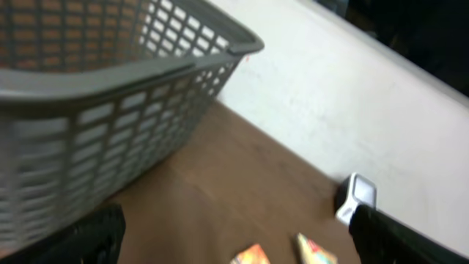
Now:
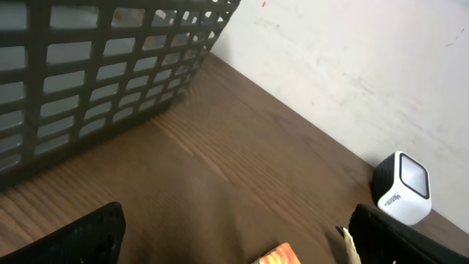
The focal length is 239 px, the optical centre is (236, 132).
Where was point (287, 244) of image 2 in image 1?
[258, 245]
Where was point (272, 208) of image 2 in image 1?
[250, 222]
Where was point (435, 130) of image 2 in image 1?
[384, 156]
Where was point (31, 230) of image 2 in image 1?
hidden
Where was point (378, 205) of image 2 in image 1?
[336, 216]
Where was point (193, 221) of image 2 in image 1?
[196, 232]
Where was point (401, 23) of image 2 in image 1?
[351, 76]
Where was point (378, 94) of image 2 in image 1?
[339, 128]
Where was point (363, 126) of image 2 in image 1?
[329, 152]
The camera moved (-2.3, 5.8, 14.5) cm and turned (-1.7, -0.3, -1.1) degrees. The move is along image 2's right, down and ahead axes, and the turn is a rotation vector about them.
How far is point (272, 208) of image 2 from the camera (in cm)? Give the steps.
Same point in image 1: (250, 222)
Lens distortion: small
With the camera's turn undone = (250, 222) rotated by (1.7, 0.3, 1.1) degrees = (249, 214)
Disparity in x = 249 - 272 = -23 px
Pixels from centre = 249 - 236 = 13 px
Depth = (focal length × move right - pixels from centre × move ahead) / disparity = (239 × (-2.3) - 13 × 14.5) / (-23) = (-549.7 - 188.5) / (-23) = -738.2 / (-23) = 32.1 cm
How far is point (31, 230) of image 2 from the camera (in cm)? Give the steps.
Same point in image 1: hidden, so can't triangulate
Depth by eye ≈ 18.8 cm
